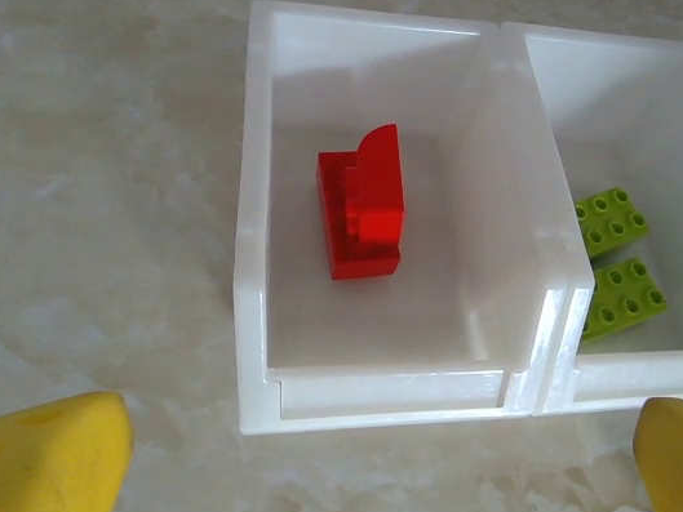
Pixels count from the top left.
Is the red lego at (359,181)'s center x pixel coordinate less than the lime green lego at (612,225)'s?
yes
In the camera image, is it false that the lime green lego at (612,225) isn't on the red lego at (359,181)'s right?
yes
